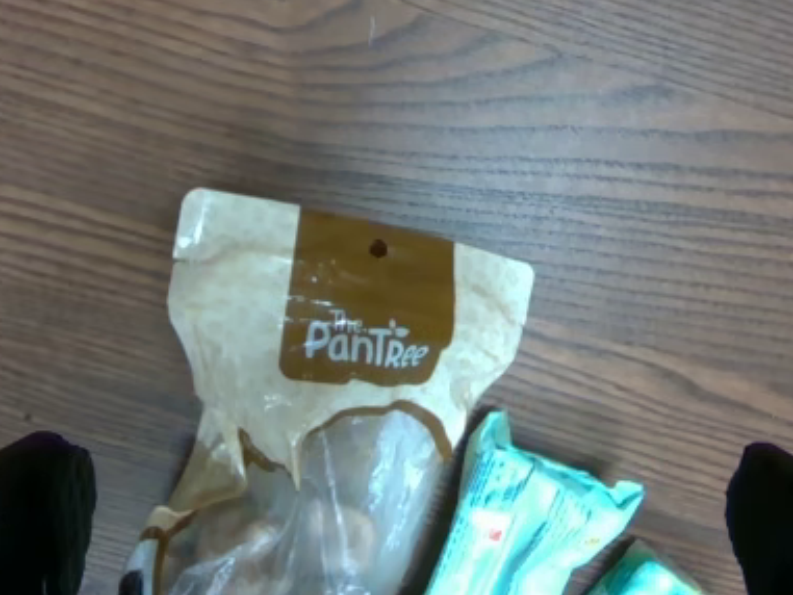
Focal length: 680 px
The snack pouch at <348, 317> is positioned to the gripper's left.
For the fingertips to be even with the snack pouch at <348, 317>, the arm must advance 0.14 m.
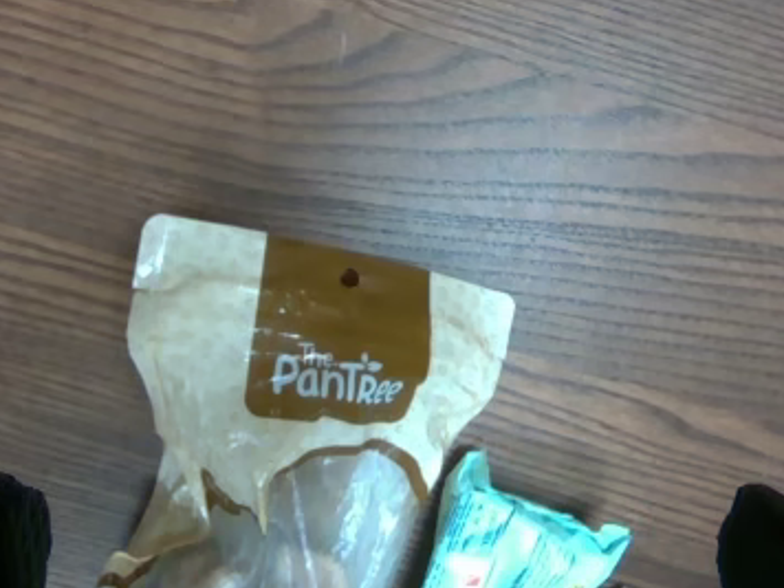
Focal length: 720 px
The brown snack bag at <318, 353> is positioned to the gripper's left.
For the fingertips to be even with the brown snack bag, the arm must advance 0.14 m.
